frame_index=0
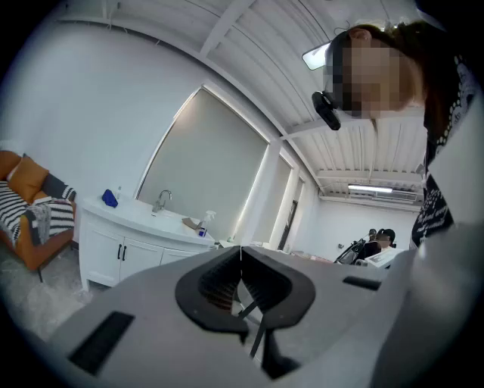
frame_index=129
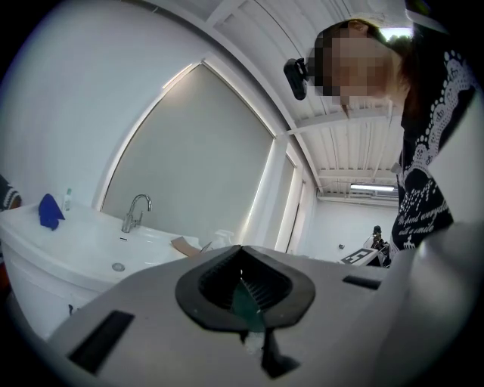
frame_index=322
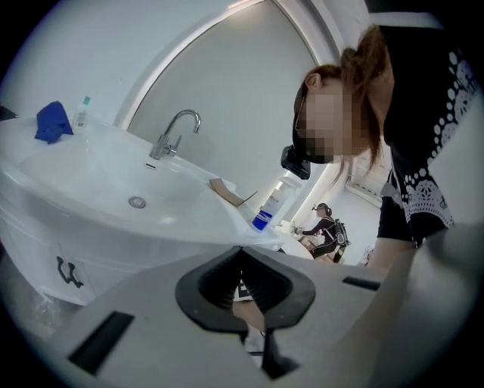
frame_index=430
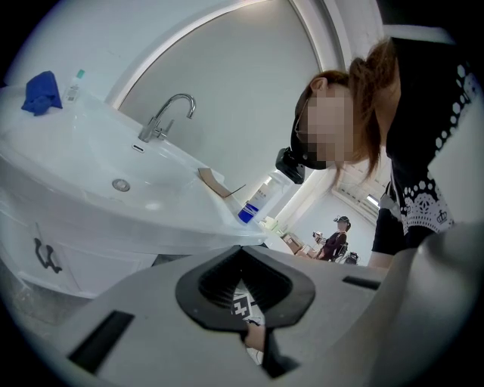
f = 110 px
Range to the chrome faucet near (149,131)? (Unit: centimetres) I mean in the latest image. 37 centimeters
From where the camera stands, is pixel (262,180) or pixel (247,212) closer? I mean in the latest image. pixel (247,212)
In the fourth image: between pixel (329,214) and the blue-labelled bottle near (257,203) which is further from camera pixel (329,214)
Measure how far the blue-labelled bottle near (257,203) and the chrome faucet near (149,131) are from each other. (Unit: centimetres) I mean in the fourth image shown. 54 centimeters
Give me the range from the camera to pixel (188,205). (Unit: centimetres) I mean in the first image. 141 centimeters
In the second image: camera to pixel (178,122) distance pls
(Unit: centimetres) 85 centimeters
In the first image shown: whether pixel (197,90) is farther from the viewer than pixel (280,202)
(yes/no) no
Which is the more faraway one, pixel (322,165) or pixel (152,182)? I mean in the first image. pixel (322,165)
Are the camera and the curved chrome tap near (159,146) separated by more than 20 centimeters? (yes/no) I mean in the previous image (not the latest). yes
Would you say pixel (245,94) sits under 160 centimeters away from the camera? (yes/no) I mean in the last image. yes
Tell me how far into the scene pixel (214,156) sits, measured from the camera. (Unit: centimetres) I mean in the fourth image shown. 87 centimeters
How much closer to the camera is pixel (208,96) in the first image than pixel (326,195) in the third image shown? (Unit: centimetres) 115 centimeters
